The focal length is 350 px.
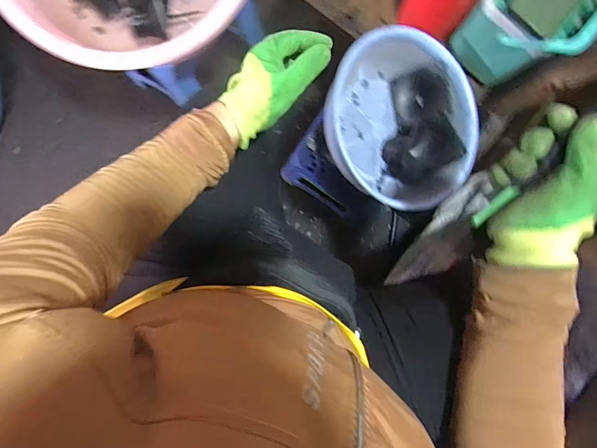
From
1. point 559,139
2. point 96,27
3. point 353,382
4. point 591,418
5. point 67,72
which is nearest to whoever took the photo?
point 353,382

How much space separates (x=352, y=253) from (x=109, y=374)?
40.99 inches

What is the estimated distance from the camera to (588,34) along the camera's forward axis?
18.40 inches

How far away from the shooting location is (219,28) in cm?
52.9

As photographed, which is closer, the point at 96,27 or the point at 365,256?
the point at 96,27

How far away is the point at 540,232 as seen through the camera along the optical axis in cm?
28.1

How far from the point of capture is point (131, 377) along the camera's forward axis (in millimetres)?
145

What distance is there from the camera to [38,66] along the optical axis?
103.9 centimetres

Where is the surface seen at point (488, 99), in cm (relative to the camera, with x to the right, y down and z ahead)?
(36.2, -23.8, 65.9)

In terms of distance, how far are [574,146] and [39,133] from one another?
137.3cm

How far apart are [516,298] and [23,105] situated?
140.3 cm

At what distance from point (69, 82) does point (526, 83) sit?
120.3cm

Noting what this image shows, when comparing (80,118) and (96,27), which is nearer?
(96,27)

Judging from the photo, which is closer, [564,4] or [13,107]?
[564,4]

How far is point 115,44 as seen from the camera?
2.067 feet

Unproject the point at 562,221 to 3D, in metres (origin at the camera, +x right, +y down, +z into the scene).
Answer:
(0.209, -0.002, 0.274)

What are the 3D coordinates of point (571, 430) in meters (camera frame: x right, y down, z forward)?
(0.335, 0.253, 0.424)

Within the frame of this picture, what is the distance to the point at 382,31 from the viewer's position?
1.665 ft

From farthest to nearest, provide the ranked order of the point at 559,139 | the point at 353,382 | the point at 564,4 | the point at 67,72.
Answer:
the point at 67,72 > the point at 564,4 > the point at 559,139 > the point at 353,382

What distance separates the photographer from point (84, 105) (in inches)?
43.40

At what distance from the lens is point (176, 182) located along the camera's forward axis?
0.34 metres

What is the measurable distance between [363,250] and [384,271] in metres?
0.17

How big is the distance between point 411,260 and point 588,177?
2.168 feet
